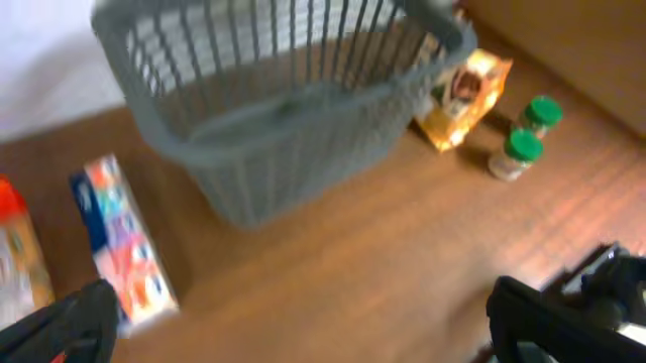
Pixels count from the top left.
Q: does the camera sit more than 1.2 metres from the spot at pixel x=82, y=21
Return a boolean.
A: false
